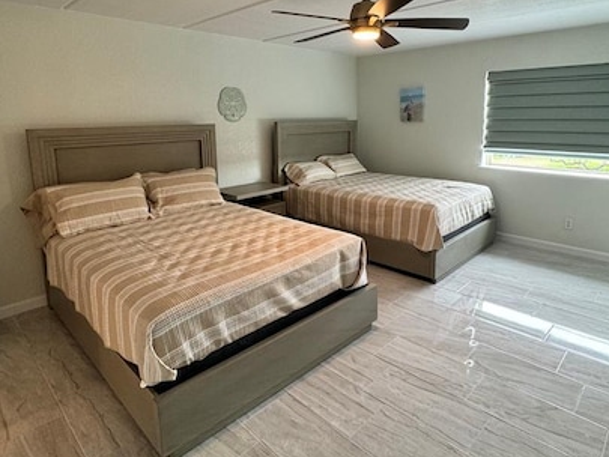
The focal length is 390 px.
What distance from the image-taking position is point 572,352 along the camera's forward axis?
8.18 feet

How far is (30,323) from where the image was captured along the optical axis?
3.11 meters

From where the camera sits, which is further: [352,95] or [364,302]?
[352,95]

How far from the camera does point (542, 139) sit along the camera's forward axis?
3.95 m

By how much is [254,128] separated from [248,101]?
0.32 meters

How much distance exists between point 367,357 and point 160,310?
1356mm

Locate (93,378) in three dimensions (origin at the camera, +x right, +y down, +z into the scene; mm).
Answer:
(-1220, 847, 2477)

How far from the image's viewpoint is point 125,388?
2.08 metres

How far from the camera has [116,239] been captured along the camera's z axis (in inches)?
106

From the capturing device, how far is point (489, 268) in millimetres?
3755

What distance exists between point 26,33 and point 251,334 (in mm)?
2780

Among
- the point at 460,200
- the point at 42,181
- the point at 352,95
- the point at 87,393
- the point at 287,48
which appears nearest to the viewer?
the point at 87,393

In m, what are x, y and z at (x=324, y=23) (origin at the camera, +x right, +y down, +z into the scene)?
(0.19, -1.90, 3.32)

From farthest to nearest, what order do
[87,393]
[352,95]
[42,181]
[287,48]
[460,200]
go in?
[352,95]
[287,48]
[460,200]
[42,181]
[87,393]

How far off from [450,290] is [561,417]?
1383mm

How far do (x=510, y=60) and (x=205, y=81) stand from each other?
3297 mm

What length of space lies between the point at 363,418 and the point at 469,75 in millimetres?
3880

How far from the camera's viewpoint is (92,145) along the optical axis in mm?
3254

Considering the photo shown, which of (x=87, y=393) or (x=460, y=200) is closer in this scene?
(x=87, y=393)

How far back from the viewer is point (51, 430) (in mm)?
2109

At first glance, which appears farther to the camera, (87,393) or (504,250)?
(504,250)

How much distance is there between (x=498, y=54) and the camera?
398cm

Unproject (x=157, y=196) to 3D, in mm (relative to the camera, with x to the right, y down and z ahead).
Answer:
(-1235, -300, 3336)
